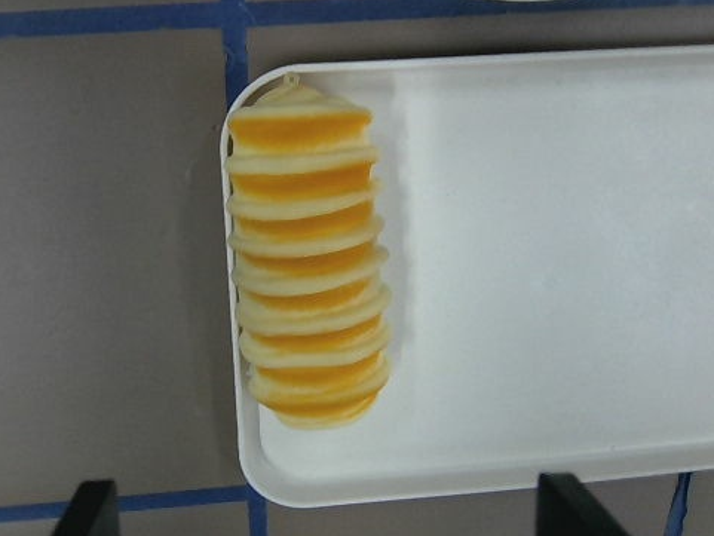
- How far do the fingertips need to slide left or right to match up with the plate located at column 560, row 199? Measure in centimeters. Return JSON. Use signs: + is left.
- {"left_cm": -12.1}
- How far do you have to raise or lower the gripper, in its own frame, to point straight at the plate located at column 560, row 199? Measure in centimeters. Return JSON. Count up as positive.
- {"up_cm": 6.0}
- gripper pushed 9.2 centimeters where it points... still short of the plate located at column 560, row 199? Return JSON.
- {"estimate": true}
